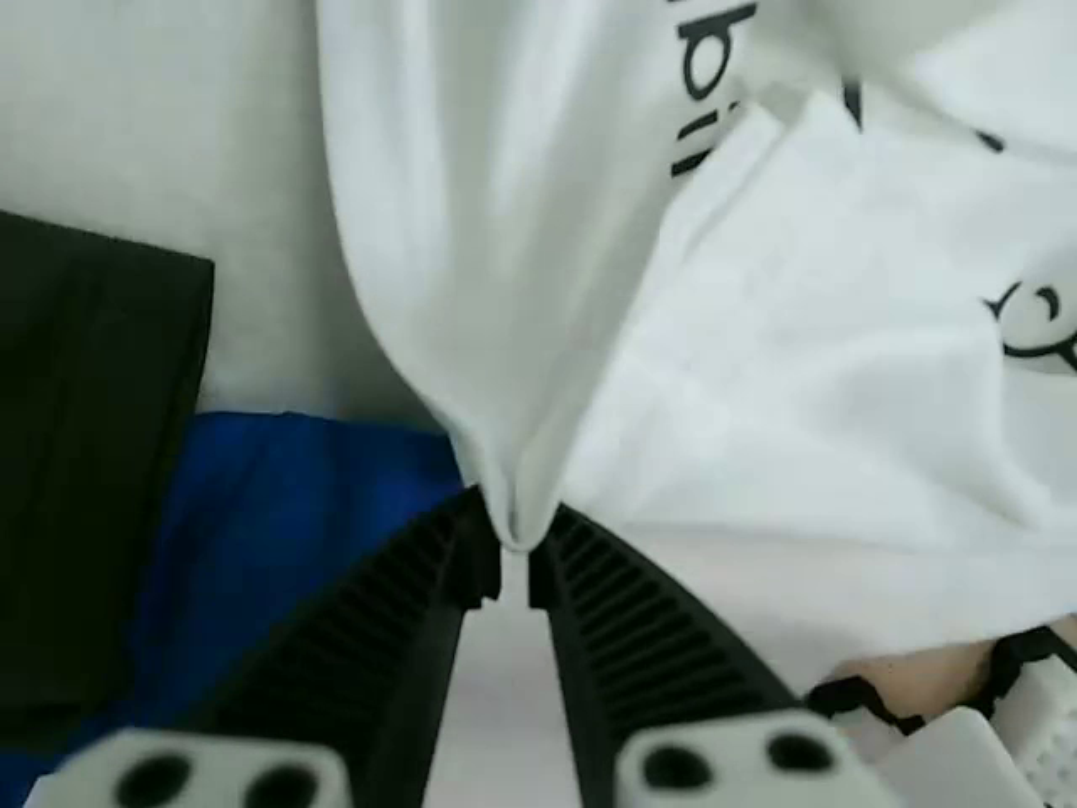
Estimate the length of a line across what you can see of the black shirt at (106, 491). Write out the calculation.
Physical span ≈ 8.1 cm
Endpoints: (106, 238), (106, 699)
Span in the image = 699 - 238 = 461 px
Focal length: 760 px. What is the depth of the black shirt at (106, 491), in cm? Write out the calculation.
Distance = focal length * physical span / span in the image = 760 * 8.1 / 461 = 13.4 cm
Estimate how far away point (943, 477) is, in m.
0.17
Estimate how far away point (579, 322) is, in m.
0.14
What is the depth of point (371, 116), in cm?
12.4
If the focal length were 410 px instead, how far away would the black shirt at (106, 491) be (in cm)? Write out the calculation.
Distance = focal length * physical span / span in the image = 410 * 8.1 / 461 = 7.2 cm
